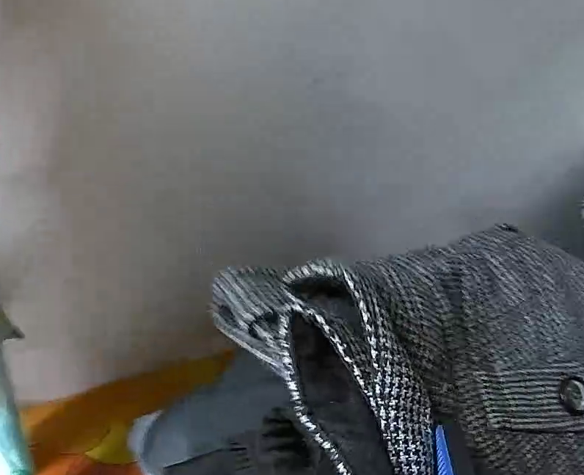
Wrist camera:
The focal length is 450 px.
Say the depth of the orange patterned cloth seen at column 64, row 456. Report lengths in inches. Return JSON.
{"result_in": 7.5}
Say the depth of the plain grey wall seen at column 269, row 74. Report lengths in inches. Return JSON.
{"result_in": 8.0}
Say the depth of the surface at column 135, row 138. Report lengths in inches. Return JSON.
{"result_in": 7.4}
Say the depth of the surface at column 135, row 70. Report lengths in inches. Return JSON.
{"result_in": 6.7}
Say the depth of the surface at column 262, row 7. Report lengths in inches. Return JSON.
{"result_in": 7.1}
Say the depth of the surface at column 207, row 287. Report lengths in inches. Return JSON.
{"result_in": 10.1}
